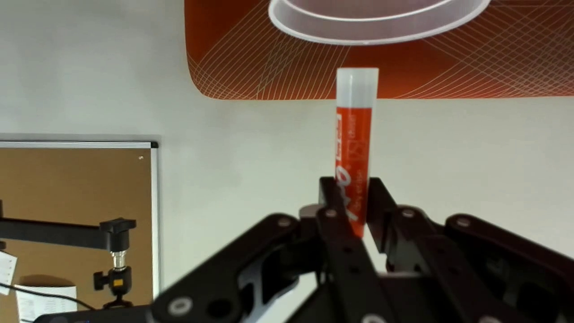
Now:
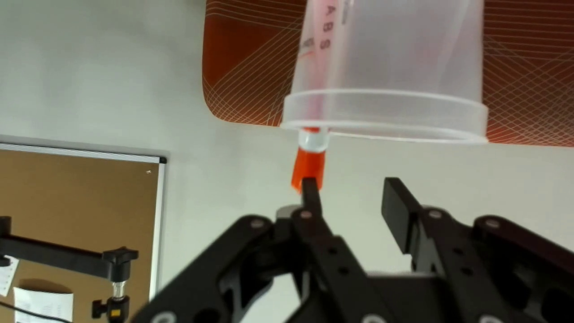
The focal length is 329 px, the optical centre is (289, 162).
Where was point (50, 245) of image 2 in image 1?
[44, 223]
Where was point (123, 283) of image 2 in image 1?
[123, 253]
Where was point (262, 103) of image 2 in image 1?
[250, 76]
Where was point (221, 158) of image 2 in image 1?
[213, 138]
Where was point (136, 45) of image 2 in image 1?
[116, 29]
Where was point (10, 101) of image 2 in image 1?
out of view
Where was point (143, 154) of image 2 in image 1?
[134, 140]
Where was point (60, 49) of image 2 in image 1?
[37, 39]
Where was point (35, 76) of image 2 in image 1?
[13, 68]
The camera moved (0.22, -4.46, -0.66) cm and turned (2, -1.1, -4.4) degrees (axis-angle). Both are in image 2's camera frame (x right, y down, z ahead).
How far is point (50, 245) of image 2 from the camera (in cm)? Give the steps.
Match in image 1: (44, 223)
Lens distortion: small
Corrected for the turn = (44, 223) rotated by (-2, 1.1, 4.4) degrees = (48, 215)
Disparity in y = 215 - 245 = -30 px
Pixels from centre = 215 - 162 = 53 px
Depth = (focal length · move down - pixels from centre · move ahead) / disparity = (329 · (-4.46) - 53 · (-0.66)) / (-30) = (-1467.34 - (-34.98)) / (-30) = -1432.36 / (-30) = 47.7 cm
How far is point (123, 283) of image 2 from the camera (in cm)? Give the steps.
Match in image 1: (123, 253)
Lens distortion: small
Corrected for the turn = (123, 253) rotated by (-2, 1.1, 4.4) degrees = (122, 252)
Disparity in y = 252 - 283 = -31 px
Pixels from centre = 252 - 162 = 90 px
Depth = (focal length · move down - pixels from centre · move ahead) / disparity = (329 · (-4.46) - 90 · (-0.66)) / (-31) = (-1467.34 - (-59.4)) / (-31) = -1407.94 / (-31) = 45.4 cm
